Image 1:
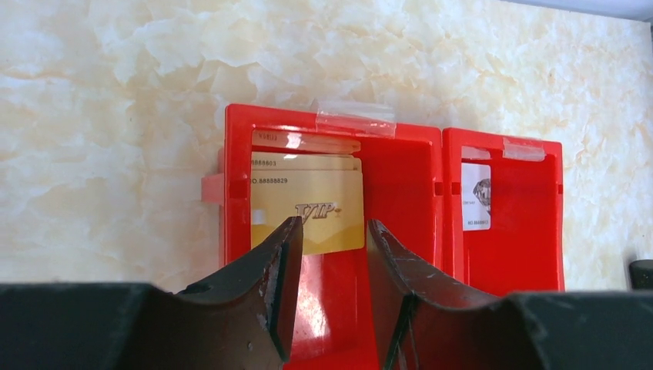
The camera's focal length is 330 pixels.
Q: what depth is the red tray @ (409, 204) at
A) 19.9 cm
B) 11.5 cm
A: A) 19.9 cm
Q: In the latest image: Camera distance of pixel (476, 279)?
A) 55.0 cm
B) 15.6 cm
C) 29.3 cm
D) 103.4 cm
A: C) 29.3 cm
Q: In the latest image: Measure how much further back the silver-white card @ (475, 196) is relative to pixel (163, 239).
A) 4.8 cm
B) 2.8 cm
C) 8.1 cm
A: C) 8.1 cm
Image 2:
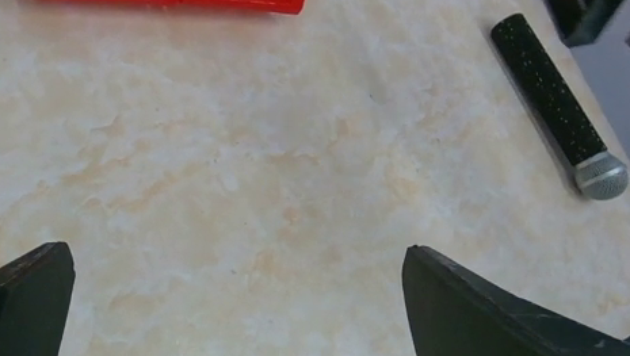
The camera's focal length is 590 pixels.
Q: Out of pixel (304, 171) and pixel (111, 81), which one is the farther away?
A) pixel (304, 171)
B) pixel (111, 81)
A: A) pixel (304, 171)
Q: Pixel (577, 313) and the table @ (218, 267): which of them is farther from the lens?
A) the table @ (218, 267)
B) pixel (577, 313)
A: B) pixel (577, 313)
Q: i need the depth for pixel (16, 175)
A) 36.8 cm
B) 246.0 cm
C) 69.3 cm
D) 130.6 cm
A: A) 36.8 cm
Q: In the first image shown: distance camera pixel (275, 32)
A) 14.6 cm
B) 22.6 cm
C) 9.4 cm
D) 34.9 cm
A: B) 22.6 cm
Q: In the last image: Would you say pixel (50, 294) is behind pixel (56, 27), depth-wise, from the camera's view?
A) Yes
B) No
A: B) No
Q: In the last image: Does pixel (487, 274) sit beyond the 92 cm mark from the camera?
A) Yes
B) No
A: B) No
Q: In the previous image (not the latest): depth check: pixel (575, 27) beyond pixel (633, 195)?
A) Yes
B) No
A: B) No
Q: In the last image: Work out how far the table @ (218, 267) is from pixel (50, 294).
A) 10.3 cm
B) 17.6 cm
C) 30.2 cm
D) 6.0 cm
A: C) 30.2 cm
